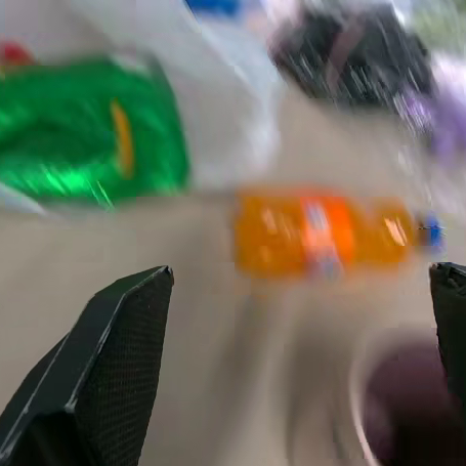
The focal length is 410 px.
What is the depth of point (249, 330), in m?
0.258
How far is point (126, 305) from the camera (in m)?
0.074
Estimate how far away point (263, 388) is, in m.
0.238
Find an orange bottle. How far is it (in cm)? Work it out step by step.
Location: (311, 233)
Edge pixels: (337, 196), (337, 273)
Apparent span = 273 - 196 = 77 px
Real span: about 5.5 cm
Distance from the camera = focal length * real span / apparent span = 410 * 5.5 / 77 = 29.3 cm
